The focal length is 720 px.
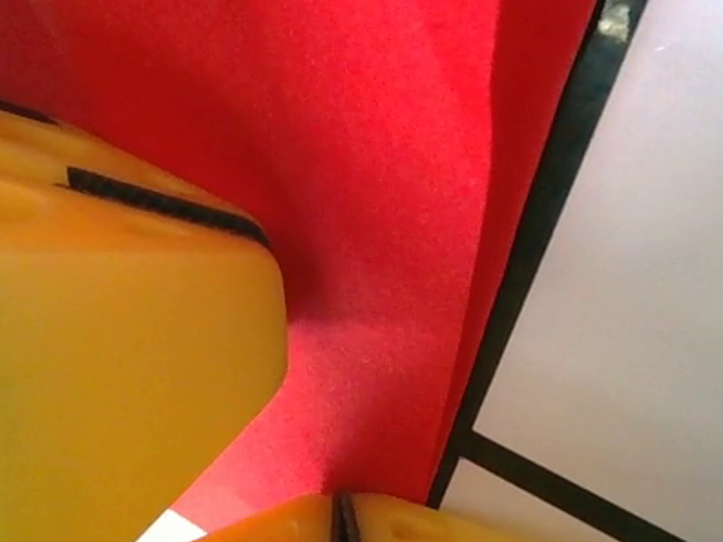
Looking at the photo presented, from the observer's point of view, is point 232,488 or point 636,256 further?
point 232,488

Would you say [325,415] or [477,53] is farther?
[325,415]

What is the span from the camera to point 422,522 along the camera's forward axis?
0.080 metres

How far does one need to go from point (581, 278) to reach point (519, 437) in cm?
2.0

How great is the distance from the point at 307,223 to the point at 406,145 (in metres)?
0.015

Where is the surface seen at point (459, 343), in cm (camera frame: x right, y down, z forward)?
(1.0, 0.8, 7.7)

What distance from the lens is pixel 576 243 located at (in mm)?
69

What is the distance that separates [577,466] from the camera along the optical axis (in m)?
0.077

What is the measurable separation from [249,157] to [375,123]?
17mm

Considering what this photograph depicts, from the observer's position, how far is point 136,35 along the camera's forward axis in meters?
0.083

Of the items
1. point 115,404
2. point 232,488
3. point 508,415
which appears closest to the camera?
point 115,404

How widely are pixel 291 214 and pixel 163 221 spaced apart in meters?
0.016

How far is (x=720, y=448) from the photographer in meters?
0.070

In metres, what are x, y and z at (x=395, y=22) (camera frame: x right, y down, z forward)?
(0.003, -0.023, 0.068)

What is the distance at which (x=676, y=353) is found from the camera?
2.70 inches

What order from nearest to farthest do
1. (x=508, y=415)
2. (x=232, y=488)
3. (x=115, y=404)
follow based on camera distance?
(x=115, y=404) < (x=508, y=415) < (x=232, y=488)

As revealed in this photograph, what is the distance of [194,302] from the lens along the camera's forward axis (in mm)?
63

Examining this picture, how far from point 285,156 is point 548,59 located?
30 mm

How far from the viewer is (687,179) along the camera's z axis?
0.063 m

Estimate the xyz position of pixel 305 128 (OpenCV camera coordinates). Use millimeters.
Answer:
(-6, -15, 76)

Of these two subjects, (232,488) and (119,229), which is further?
(232,488)

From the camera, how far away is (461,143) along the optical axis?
69 millimetres
